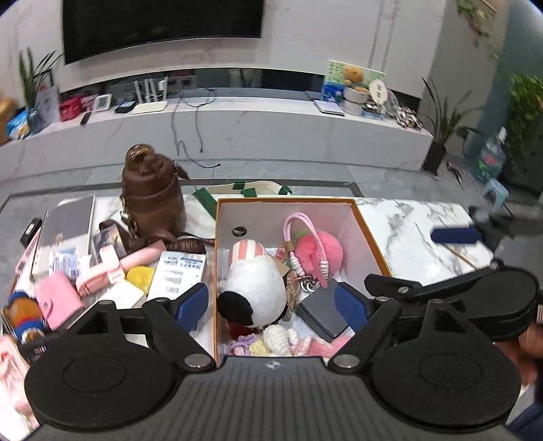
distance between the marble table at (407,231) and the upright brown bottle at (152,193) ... 492 mm.
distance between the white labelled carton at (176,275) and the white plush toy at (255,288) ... 139 mm.
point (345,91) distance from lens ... 1206 mm.
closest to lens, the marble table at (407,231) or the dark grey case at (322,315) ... The dark grey case.
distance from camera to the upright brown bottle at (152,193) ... 337 mm.
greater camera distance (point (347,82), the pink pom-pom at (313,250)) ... Point (347,82).
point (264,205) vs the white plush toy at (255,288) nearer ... The white plush toy at (255,288).
